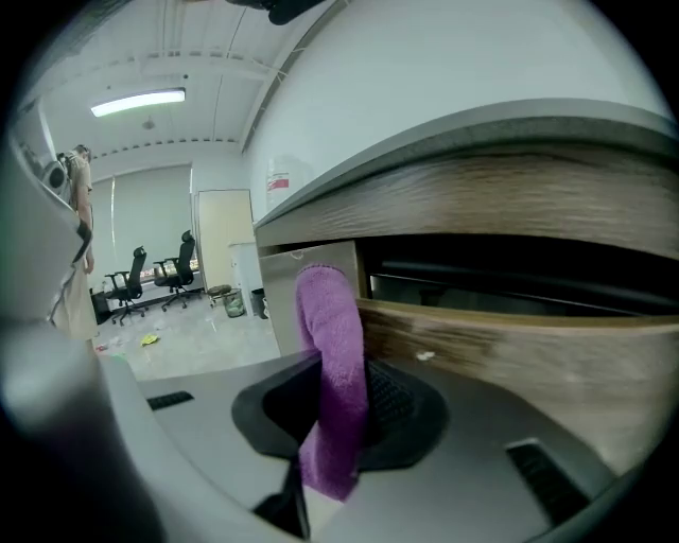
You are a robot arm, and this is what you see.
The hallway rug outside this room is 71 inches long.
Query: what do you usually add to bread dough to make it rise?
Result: yeast
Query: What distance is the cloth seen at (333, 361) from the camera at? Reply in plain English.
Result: The depth at the cloth seen at (333, 361) is 87 mm.
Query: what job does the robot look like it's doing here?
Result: It seems to be putting a purple cloth into an open drawer or taking it out.
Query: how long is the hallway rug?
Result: 71 inches
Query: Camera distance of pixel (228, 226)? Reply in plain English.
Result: The depth at pixel (228, 226) is 2436 mm.
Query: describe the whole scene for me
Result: A gripper holds a fuzzy purple cloth in front of a wood-grain drawer that is partly open. Behind it is a bright white room with black office chairs, a ceiling light and some items scattered on the floor. A person in light clothing is standing at the left.
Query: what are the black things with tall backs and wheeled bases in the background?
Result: office chairs
